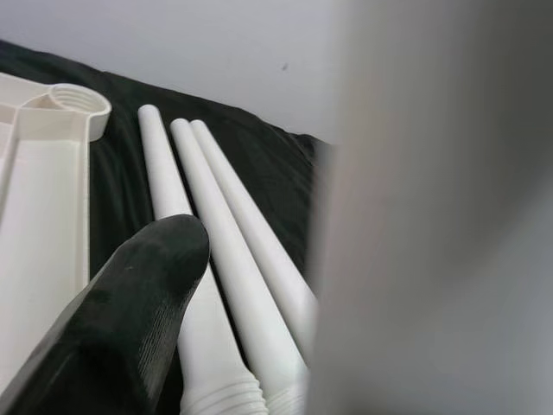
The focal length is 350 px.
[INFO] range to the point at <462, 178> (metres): 0.104
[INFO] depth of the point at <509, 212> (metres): 0.079
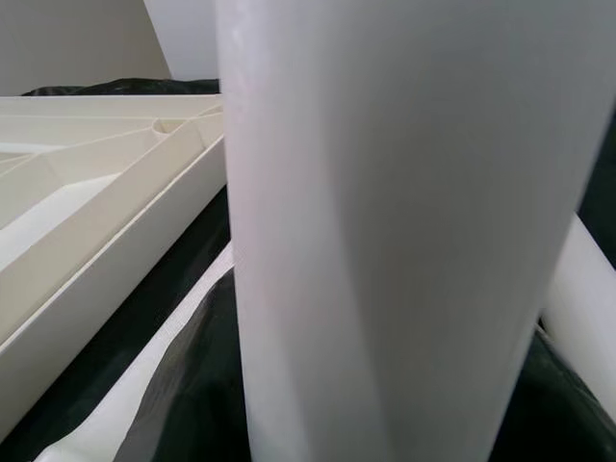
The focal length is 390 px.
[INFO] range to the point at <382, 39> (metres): 0.042
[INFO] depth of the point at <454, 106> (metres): 0.044
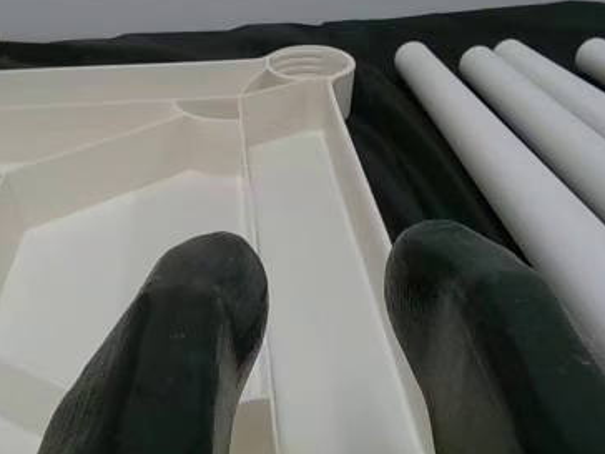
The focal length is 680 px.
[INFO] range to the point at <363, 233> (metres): 0.260
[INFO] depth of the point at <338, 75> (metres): 0.351
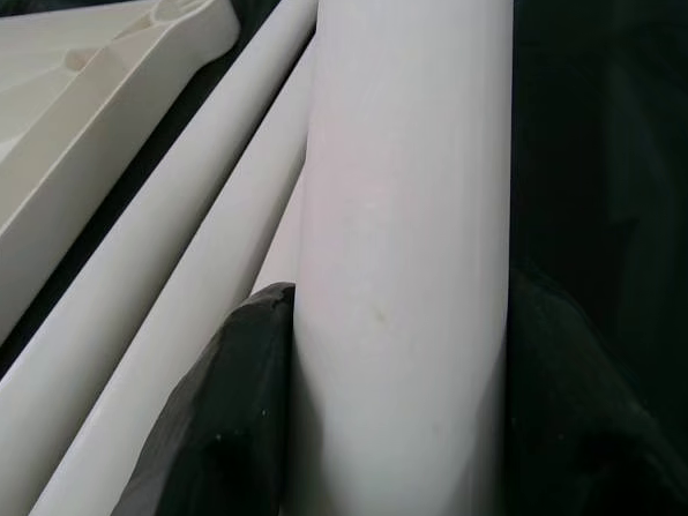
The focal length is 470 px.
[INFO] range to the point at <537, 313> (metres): 0.067
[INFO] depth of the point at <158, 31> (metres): 0.208
